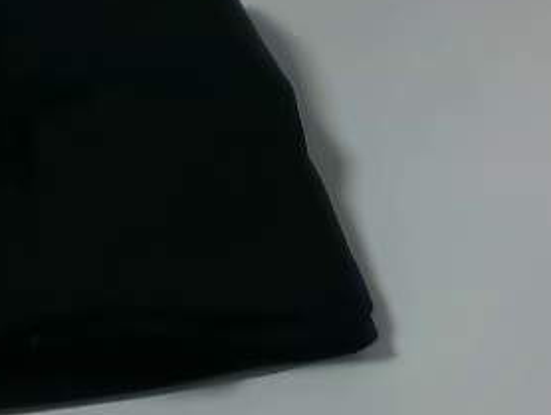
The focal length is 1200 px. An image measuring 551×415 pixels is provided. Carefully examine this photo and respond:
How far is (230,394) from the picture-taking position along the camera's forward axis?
0.442 meters

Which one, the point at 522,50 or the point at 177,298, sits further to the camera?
the point at 522,50

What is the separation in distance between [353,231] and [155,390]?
11.2cm

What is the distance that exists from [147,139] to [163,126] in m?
0.010

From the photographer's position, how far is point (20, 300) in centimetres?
45.8

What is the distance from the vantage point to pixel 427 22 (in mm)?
593

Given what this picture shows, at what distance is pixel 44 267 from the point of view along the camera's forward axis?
18.37 inches

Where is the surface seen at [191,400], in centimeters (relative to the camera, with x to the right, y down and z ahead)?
(-3.1, 7.1, 43.9)

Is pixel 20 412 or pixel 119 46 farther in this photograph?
pixel 119 46

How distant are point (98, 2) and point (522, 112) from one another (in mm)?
198

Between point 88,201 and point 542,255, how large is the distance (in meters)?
0.183

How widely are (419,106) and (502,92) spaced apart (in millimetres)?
39

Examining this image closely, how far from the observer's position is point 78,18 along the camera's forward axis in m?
0.553

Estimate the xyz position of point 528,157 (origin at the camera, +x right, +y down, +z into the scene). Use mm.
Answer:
(107, -21, 532)

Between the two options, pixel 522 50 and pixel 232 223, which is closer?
pixel 232 223

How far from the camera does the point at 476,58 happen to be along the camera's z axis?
0.576 metres

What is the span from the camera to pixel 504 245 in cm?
49.7

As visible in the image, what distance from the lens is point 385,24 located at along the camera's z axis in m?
0.591

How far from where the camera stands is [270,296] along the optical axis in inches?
17.88

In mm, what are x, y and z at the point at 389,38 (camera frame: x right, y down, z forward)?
(53, -80, 584)
